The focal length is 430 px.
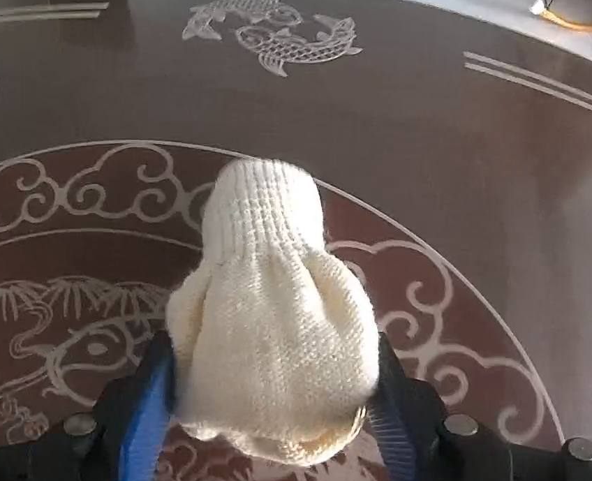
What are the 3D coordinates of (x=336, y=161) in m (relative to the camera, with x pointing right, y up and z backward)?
(0.019, 0.036, -0.191)

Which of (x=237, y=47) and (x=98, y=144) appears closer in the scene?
(x=98, y=144)

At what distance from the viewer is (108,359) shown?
5.52 inches

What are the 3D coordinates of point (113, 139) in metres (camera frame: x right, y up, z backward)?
(-0.089, 0.049, -0.192)

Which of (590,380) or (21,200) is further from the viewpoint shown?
(21,200)

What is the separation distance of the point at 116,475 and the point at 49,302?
0.108 meters

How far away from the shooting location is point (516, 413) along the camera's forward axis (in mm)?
136

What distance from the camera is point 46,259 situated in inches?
6.20

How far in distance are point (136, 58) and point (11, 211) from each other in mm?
119

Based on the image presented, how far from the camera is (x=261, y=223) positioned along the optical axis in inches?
5.04

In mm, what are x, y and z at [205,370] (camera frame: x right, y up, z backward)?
(-22, -33, -102)

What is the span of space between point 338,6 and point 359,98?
0.102 meters

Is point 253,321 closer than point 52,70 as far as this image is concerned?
Yes

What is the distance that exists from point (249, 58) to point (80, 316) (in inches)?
6.50

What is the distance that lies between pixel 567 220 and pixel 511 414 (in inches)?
4.08

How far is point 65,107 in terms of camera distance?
203 millimetres

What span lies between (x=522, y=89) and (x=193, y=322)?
24.1 centimetres

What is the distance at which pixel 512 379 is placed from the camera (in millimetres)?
143

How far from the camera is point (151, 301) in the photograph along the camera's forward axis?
0.501ft

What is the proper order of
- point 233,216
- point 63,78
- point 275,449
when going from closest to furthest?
point 275,449
point 233,216
point 63,78

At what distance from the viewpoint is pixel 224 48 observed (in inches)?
9.14

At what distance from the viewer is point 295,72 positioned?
22.3 cm

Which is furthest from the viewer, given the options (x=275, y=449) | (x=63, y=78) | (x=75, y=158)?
(x=63, y=78)
